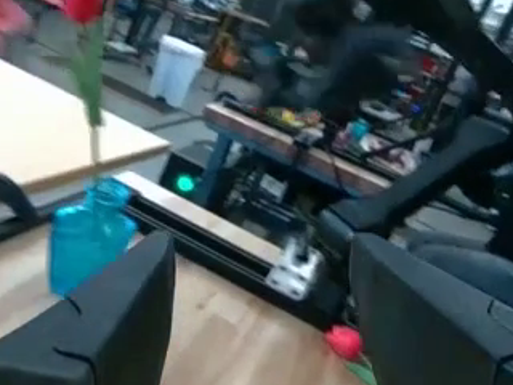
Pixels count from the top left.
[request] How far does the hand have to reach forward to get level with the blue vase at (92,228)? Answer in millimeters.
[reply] 379 mm
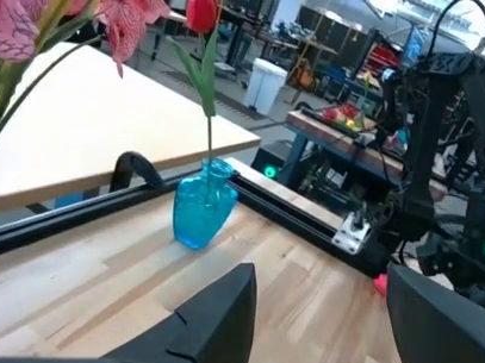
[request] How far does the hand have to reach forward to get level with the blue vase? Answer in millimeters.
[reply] 410 mm
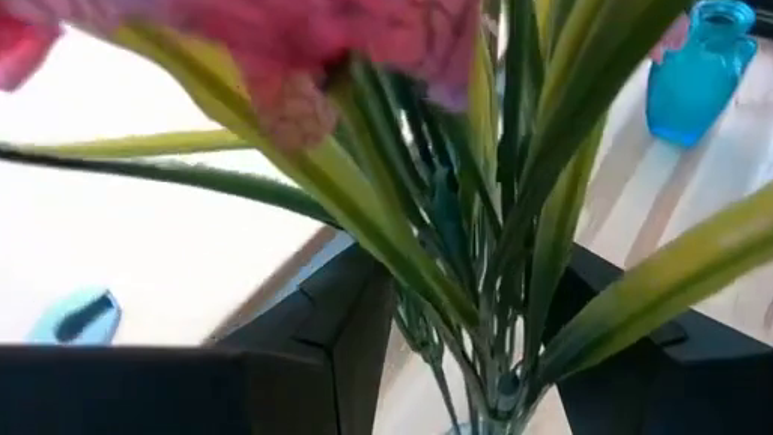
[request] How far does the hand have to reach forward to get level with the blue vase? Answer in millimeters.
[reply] 308 mm
